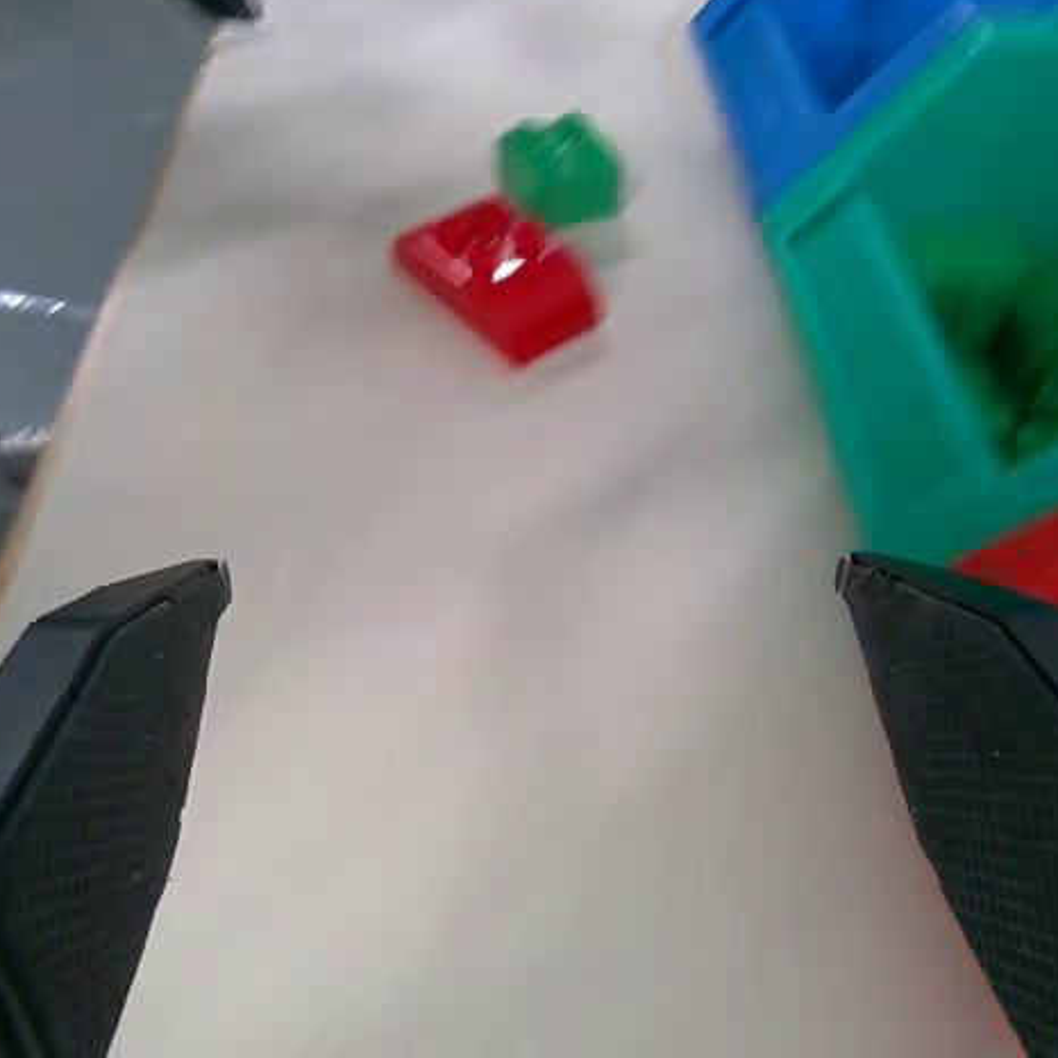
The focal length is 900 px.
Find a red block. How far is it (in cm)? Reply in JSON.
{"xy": [486, 262], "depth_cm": 25.7}
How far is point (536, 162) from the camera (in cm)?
28.2
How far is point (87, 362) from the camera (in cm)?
26.3
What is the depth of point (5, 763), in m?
0.06
